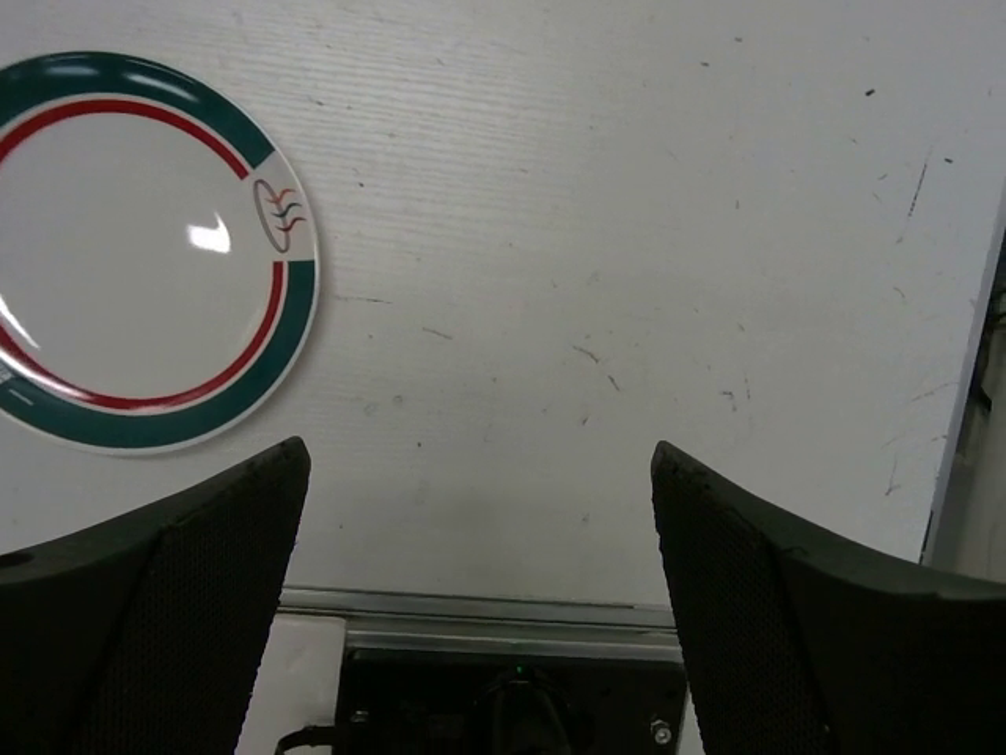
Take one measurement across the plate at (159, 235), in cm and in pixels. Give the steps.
Actual span ~ 18.0 cm
Edge pixels: (159, 65), (159, 450)
Span in pixels = 450 - 65 = 385 px
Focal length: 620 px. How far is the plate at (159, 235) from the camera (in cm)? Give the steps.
Distance = focal length * actual span / span in pixels = 620 * 18.0 / 385 = 29.0 cm
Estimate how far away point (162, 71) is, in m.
0.278
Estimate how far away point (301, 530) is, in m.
0.324
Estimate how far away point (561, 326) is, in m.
0.326
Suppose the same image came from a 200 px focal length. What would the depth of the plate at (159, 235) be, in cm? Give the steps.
Distance = focal length * actual span / span in pixels = 200 * 18.0 / 385 = 9.4 cm
